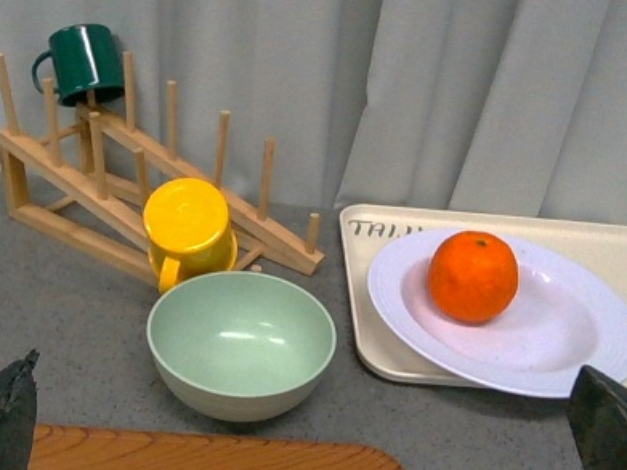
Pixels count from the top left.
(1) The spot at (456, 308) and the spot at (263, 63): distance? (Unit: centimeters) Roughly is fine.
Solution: roughly 31 cm
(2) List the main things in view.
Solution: Two mugs, wooden rack, bowl, plate, orange fruit, tray, wooden board, grey curtain
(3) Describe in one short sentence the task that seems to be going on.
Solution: A robot or hand-held gripper seems to be tidying or sorting tableware around a wooden rack and a tray.
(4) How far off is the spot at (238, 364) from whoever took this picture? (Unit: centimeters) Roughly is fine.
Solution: roughly 50 cm
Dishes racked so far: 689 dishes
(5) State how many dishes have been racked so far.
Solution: 689 dishes
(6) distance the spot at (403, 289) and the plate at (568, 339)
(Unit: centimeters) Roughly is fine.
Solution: roughly 15 cm
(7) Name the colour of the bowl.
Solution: Pale green
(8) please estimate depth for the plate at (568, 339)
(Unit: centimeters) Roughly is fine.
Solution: roughly 59 cm
